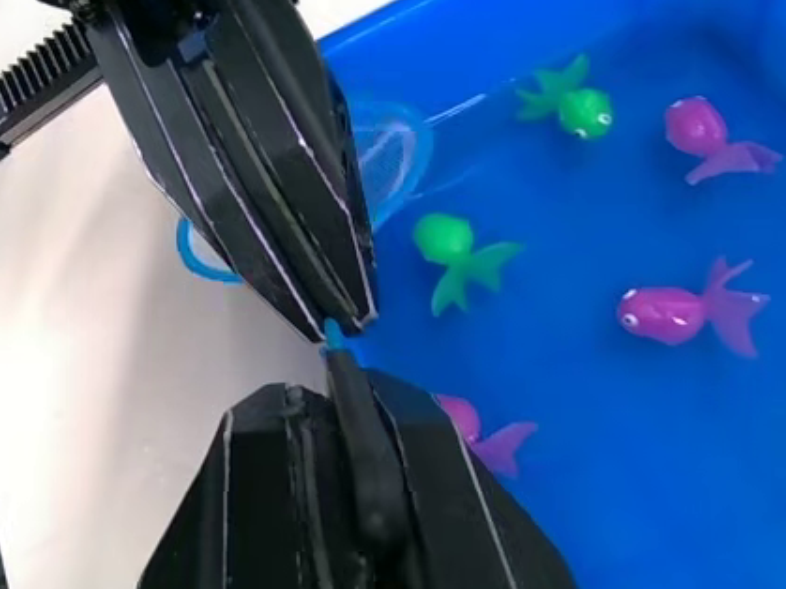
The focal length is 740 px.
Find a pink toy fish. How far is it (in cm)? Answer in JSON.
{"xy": [698, 130], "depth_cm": 23.7}
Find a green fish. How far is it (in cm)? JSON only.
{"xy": [443, 237], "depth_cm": 24.2}
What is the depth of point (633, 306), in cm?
21.7
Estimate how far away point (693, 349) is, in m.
0.211
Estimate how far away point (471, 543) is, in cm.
6.2
